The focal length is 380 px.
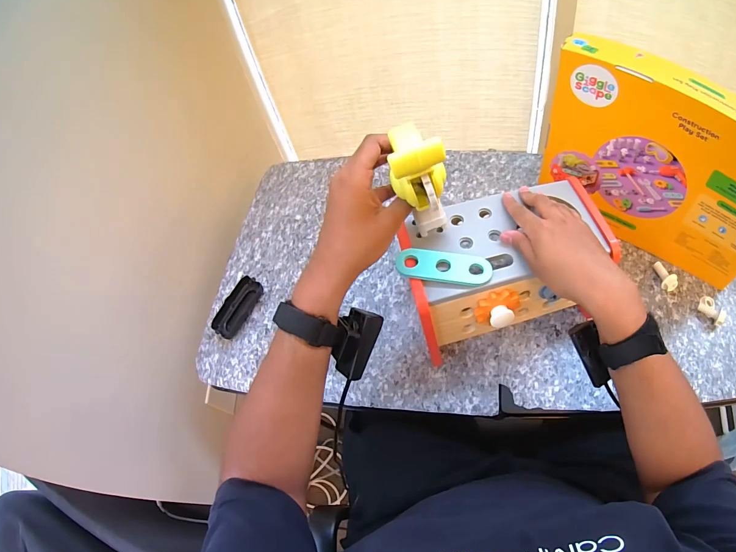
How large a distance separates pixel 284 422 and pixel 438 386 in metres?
0.234

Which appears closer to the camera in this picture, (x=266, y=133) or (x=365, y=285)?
(x=365, y=285)

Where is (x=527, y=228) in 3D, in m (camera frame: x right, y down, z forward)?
(0.161, -0.050, 0.357)

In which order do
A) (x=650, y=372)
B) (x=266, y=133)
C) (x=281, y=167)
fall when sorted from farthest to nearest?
(x=266, y=133), (x=281, y=167), (x=650, y=372)

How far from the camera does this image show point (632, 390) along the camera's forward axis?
267mm

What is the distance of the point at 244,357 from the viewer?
56.2 centimetres

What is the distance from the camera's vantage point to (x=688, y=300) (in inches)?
16.99

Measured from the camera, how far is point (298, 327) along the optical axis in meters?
0.322

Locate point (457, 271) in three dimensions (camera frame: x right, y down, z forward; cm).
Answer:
(9.2, -0.5, 37.9)

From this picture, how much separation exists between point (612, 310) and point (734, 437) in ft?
3.362

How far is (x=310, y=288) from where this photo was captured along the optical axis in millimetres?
332

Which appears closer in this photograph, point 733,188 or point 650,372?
point 650,372

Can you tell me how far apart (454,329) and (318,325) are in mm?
169

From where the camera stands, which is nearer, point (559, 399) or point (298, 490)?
point (298, 490)

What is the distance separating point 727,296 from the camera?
0.411 meters

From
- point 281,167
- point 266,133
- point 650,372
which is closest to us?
point 650,372

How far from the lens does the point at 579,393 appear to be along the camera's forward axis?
0.420m

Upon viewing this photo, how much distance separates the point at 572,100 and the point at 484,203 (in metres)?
0.195

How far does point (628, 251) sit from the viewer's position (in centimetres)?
50.3

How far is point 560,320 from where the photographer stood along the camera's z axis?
481 mm

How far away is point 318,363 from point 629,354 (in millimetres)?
282

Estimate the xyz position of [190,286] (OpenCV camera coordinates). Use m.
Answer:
(-0.447, 0.019, 0.856)

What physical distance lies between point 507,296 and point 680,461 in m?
0.253
